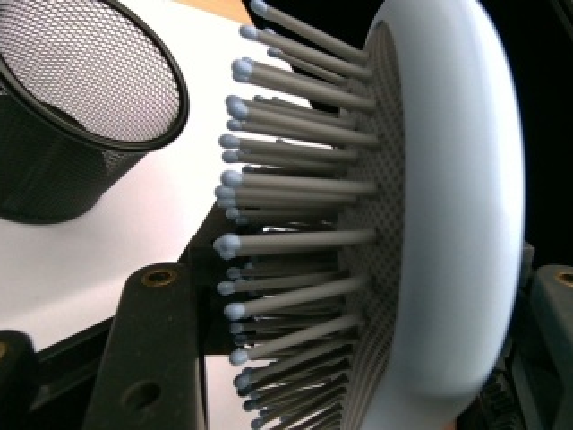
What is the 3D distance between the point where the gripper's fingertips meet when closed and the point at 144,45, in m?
0.17

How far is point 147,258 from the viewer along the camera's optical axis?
0.27 meters

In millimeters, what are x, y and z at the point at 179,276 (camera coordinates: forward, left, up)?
(80, 21, -12)

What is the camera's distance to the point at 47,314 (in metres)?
0.22

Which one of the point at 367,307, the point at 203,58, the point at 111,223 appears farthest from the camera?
the point at 203,58

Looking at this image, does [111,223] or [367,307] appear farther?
[111,223]

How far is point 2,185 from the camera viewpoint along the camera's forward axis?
7.85 inches

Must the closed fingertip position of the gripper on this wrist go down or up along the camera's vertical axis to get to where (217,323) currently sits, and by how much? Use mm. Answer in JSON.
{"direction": "down", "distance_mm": 22}

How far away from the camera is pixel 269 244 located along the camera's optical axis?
2.96 inches

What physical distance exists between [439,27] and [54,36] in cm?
20.6

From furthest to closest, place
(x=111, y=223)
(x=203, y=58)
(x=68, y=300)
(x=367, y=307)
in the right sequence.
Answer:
1. (x=203, y=58)
2. (x=111, y=223)
3. (x=68, y=300)
4. (x=367, y=307)

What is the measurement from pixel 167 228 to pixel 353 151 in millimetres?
234

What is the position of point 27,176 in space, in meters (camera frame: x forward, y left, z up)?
(0.191, 0.121, 0.018)

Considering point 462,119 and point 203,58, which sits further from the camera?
point 203,58

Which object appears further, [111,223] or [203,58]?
[203,58]

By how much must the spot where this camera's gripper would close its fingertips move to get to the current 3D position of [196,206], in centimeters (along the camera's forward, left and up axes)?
(21.1, 9.1, 0.9)

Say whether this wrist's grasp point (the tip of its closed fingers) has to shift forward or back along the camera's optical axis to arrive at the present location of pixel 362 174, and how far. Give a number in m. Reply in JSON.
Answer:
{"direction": "back", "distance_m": 0.029}

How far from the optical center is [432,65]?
0.197 feet

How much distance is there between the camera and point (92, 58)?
0.713 feet

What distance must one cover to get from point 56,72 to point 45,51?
0.02 metres

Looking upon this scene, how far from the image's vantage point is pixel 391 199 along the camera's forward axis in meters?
0.07

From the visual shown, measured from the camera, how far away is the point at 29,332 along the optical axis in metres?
0.21

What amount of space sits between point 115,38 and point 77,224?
11.2cm

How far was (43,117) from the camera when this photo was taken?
0.509 ft

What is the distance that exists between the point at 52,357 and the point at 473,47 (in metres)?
0.09

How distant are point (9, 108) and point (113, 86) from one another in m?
0.08

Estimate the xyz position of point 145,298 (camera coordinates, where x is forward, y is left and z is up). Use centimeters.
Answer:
(7.3, 2.6, -1.5)
